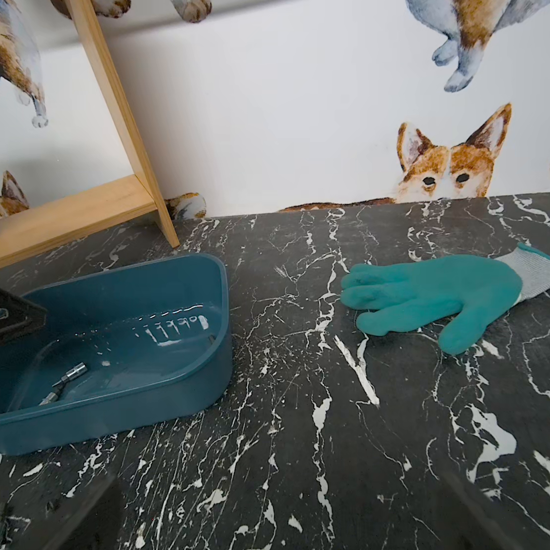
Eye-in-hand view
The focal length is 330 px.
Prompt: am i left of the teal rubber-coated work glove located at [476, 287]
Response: Yes

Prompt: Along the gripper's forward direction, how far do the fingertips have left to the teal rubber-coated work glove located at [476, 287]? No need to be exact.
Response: 24 cm

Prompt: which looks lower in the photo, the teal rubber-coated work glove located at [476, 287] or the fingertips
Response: The fingertips

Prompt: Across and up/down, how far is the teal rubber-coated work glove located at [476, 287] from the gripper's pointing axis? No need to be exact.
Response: 19 cm to the right, 5 cm down

